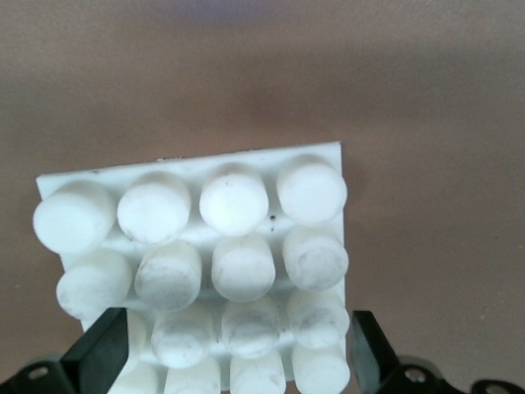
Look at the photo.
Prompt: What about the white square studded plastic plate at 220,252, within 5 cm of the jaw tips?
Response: yes

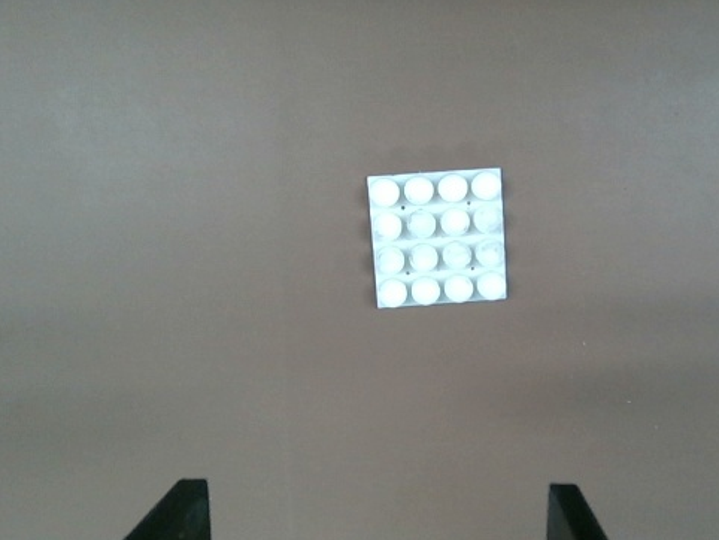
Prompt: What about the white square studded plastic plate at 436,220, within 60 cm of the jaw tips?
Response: yes

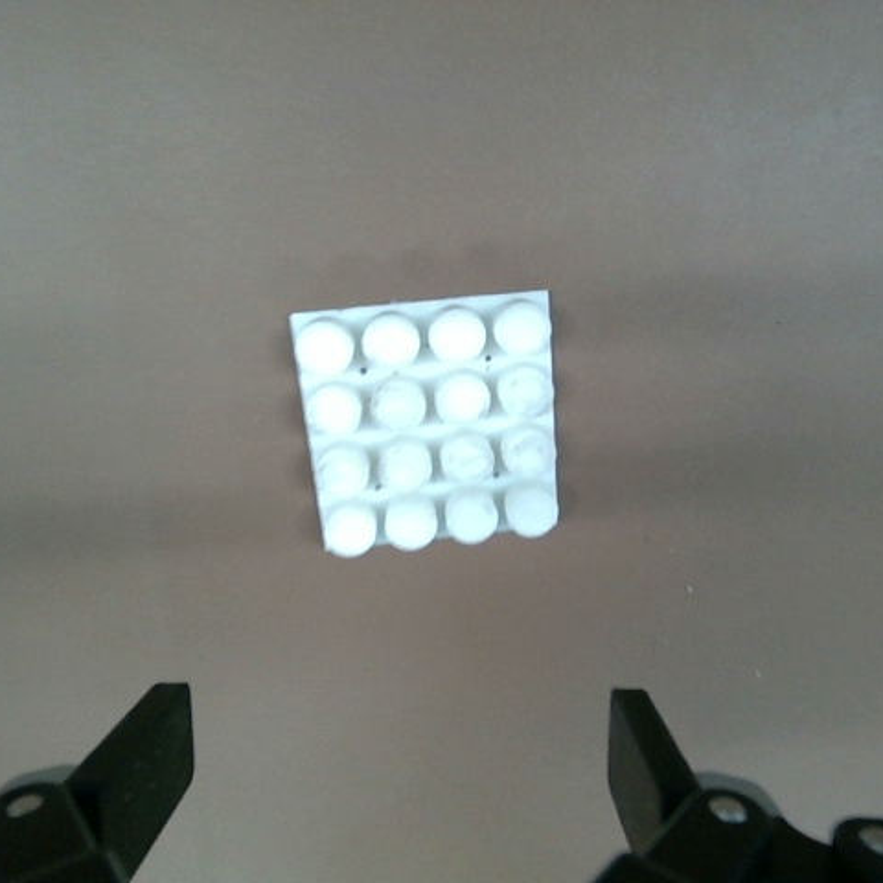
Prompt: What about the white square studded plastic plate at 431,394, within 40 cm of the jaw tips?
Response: yes

